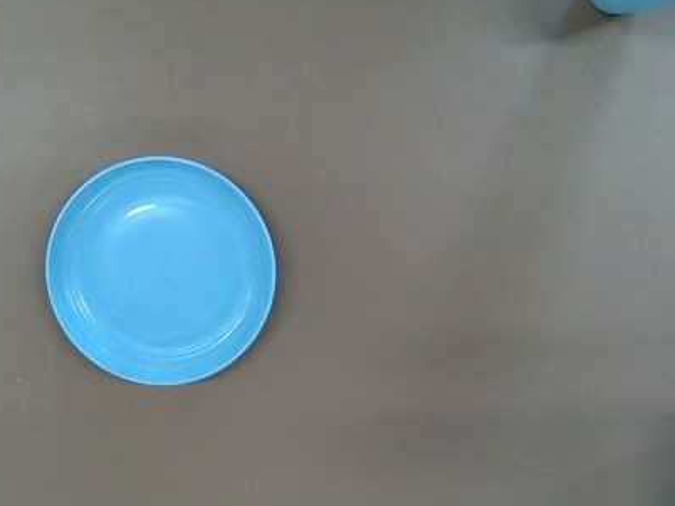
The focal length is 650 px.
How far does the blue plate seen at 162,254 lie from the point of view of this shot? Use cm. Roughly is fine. I'd estimate 58 centimetres.
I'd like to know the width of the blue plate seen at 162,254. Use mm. It measures about 199 millimetres.
